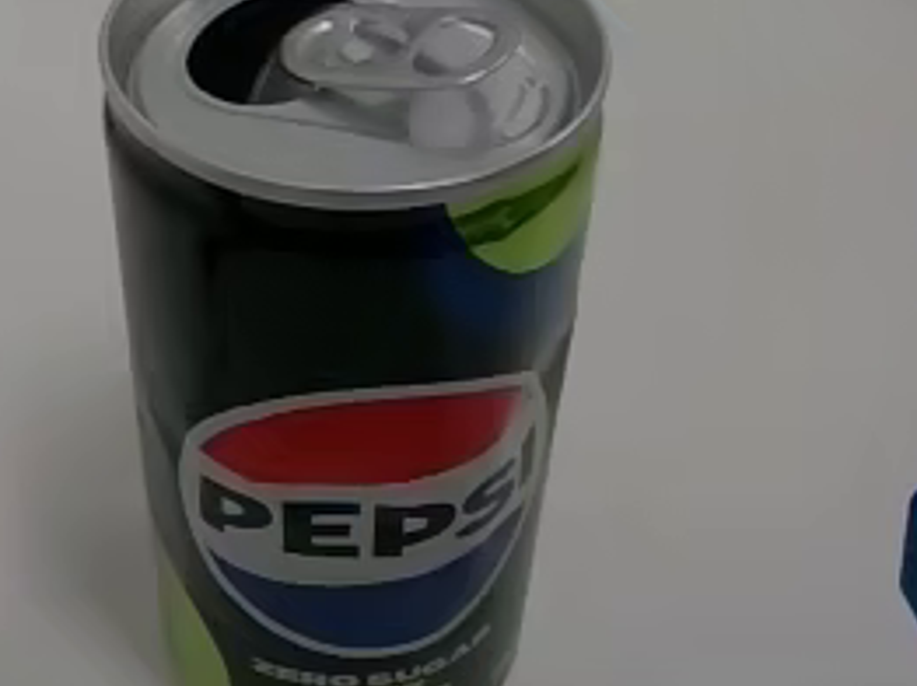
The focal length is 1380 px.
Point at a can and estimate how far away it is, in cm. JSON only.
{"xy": [355, 222], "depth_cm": 12.6}
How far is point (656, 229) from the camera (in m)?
0.279
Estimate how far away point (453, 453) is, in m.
0.147
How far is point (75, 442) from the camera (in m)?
0.230
